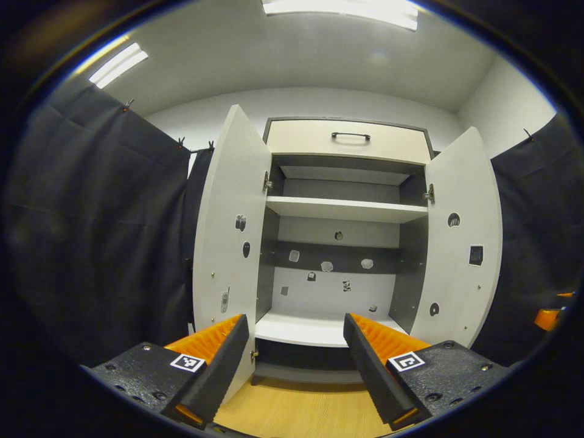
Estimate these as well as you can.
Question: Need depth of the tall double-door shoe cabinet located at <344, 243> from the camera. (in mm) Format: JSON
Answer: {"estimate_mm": 227}

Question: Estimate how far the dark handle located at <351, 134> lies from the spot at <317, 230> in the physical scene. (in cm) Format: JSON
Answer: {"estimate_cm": 13.1}

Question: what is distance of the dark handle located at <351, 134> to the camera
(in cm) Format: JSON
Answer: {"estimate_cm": 16.6}

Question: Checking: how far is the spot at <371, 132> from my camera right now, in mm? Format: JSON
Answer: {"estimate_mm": 165}

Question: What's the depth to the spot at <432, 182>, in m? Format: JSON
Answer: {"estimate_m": 0.137}

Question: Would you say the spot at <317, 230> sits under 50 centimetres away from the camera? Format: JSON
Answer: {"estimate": true}

